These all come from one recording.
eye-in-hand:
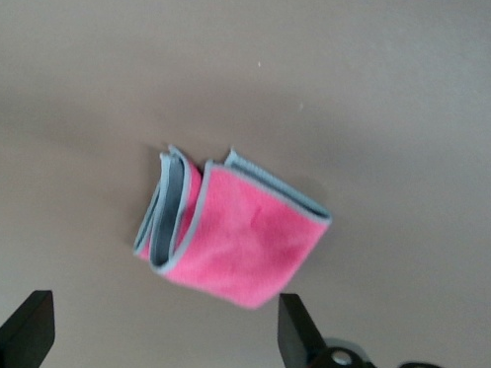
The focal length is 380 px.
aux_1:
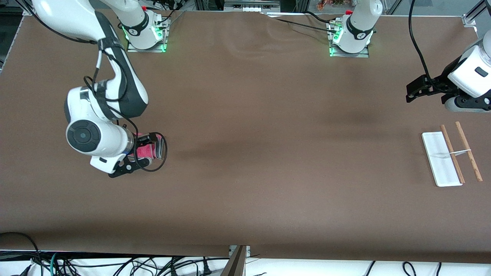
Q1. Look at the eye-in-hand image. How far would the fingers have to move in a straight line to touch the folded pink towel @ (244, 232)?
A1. 17.8 cm.

